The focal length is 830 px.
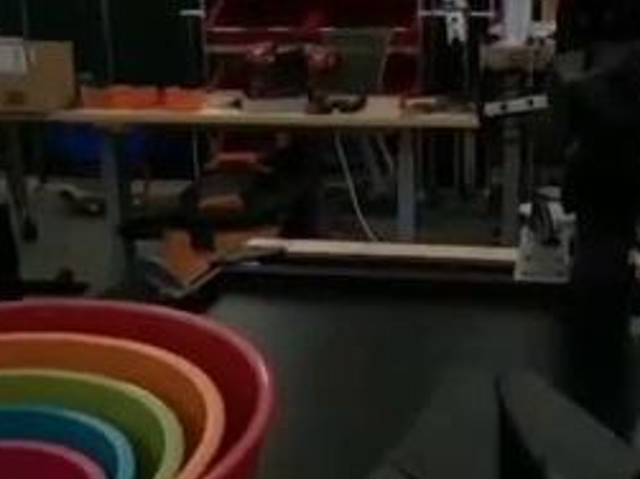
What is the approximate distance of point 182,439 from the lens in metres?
0.350

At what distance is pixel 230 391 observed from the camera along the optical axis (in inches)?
14.42

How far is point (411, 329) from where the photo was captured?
26.43 inches

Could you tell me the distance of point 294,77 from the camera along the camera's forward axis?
3192 mm

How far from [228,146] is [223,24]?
2.389 feet

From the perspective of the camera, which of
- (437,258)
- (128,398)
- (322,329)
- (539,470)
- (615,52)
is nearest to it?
(539,470)

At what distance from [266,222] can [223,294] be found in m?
1.850

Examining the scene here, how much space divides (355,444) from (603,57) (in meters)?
0.308

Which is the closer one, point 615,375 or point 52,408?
point 52,408

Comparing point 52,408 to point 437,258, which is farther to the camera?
point 437,258

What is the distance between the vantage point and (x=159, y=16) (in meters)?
3.969

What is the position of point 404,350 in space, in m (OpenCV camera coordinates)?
(0.066, 0.086, 0.635)

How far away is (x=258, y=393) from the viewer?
1.127 feet

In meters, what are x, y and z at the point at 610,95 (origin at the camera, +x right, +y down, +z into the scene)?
(0.190, -0.094, 0.521)

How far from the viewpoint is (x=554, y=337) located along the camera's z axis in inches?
25.13

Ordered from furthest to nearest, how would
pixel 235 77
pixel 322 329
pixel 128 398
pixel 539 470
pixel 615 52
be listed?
pixel 235 77, pixel 322 329, pixel 615 52, pixel 128 398, pixel 539 470

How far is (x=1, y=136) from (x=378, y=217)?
1677mm

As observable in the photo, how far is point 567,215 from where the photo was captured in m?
0.744

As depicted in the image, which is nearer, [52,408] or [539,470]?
[539,470]

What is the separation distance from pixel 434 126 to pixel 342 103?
42.1 centimetres

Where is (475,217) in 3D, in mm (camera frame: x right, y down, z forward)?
(661, -90, 3441)

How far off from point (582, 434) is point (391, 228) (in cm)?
329.4

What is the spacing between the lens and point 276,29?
3743 millimetres
